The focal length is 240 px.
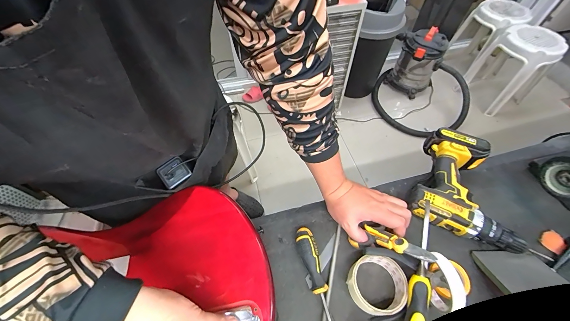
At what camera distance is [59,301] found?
0.216 m

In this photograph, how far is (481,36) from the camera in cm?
213.5

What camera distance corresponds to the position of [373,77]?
173.0cm

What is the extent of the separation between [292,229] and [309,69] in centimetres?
29.6

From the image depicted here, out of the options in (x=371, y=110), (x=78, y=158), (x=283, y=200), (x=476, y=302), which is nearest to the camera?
(x=78, y=158)

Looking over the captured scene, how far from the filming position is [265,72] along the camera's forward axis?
0.317 m

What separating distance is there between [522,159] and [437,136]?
224 mm

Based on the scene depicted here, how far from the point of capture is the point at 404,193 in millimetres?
514

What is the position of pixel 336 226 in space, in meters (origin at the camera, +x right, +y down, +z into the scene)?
(0.100, 0.128, 0.465)

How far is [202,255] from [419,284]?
335 millimetres

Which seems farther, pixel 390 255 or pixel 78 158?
pixel 390 255

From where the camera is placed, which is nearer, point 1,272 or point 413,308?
point 1,272

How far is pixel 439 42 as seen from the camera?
1.577 meters

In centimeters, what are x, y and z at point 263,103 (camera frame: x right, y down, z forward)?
(-15.0, -40.3, 169.8)

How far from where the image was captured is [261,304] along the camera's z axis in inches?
13.60

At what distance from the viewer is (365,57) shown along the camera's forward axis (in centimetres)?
166.0

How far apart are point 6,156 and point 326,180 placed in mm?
403

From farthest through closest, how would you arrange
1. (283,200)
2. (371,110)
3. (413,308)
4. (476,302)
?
(371,110) → (283,200) → (476,302) → (413,308)

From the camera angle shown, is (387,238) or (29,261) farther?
(387,238)

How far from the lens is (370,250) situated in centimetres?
39.7

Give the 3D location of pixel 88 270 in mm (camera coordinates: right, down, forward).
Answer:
(-196, 110, 240)

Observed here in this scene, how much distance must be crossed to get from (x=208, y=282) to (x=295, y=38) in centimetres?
35.6

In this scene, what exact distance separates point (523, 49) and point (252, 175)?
70.13 inches
